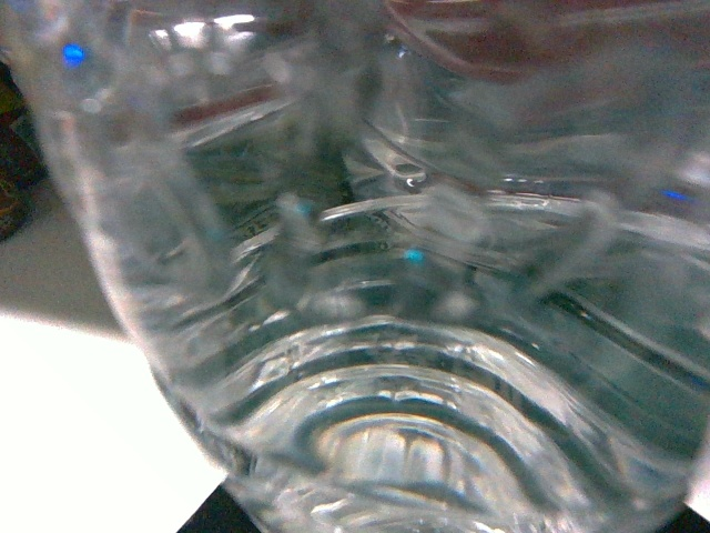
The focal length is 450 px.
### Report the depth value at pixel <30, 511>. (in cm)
around 18.1 cm

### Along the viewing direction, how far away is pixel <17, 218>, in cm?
around 30.1 cm

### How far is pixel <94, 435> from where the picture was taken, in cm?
around 19.9 cm

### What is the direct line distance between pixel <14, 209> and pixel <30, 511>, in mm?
around 211 mm

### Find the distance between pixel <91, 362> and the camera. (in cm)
around 22.5 cm

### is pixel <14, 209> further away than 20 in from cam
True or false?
false

